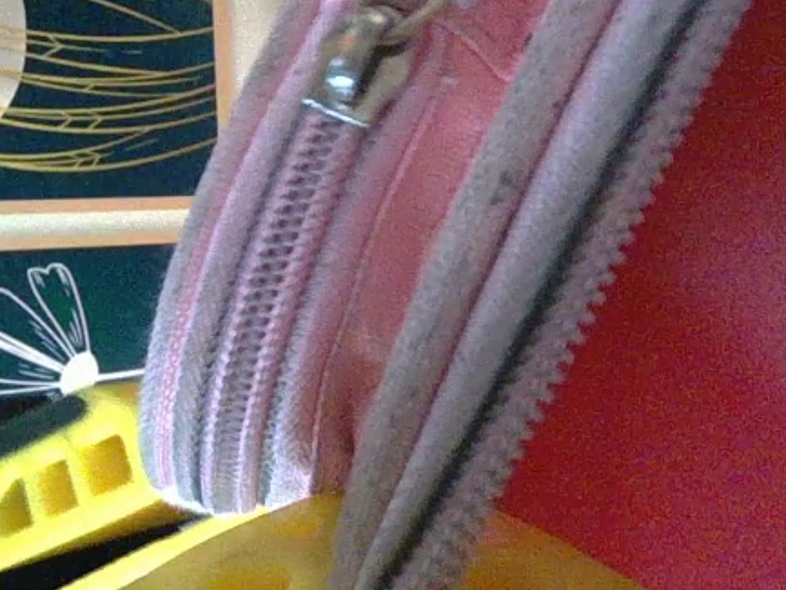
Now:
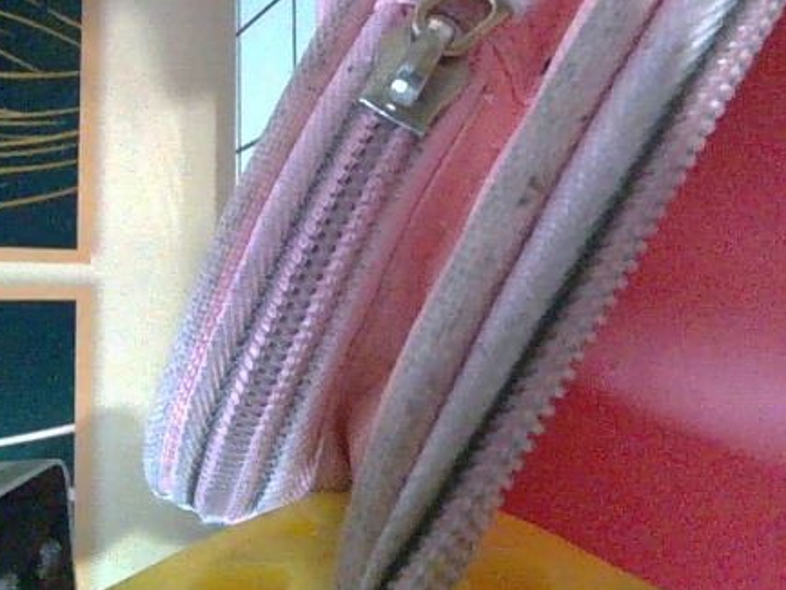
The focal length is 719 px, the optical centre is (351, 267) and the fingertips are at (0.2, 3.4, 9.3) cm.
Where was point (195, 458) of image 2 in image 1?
[191, 464]
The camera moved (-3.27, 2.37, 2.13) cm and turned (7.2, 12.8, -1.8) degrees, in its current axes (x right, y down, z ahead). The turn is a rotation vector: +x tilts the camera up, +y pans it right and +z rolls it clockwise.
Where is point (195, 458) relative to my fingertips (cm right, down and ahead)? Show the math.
Match in image 1: (191, 464)
Lens distortion: small
Without the rotation = (191, 464) rotated by (-7.2, -12.8, 1.8) degrees = (-11, 578)
Parallax in x = -11 − 195 = -206 px
Pixels from centre = -11 − 351 = -362 px
Depth = (focal length × move right − pixels from centre × move ahead) ÷ parallax = (719 × (-3.27) − (-362) × 2.13) ÷ (-206) = (-2351.13 − (-771.06)) ÷ (-206) = -1580.07 ÷ (-206) = 7.7 cm
Right of the camera = (x − centre x) × depth ÷ focal length = (195 − 351) × 7.7 ÷ 719 = -1.7 cm
Down from the camera = (y − centre y) × depth ÷ focal length = (458 − 267) × 7.7 ÷ 719 = 2.0 cm
Offset = (right, down, depth) − fingertips = (-1.7, 2.0, 7.7) − (0.2, 3.4, 9.3) = (-1.9, -1.4, -1.6) cm
Between the fingers? no
